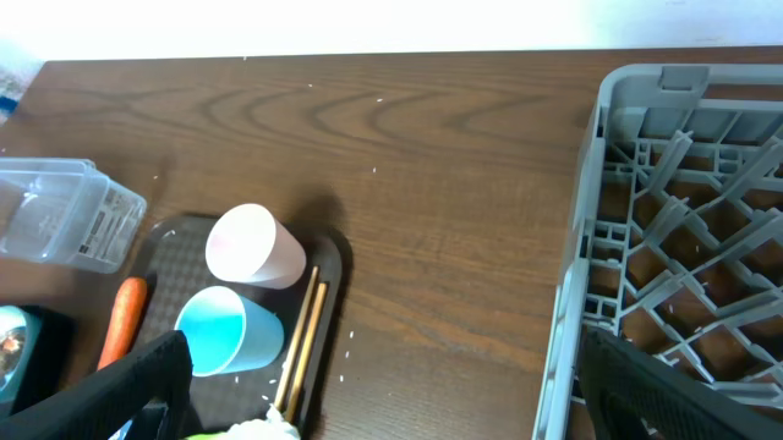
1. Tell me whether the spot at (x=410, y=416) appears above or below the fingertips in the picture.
below
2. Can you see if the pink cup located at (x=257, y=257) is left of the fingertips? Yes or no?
yes
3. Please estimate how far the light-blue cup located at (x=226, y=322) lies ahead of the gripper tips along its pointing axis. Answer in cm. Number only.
24.2
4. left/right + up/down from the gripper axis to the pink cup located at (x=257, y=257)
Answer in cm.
12.3 left and 11.6 down
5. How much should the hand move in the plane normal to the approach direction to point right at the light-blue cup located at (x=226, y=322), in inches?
6.4 left and 7.3 down
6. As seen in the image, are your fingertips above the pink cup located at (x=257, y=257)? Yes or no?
no
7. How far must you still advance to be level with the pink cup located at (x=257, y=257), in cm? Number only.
25.0
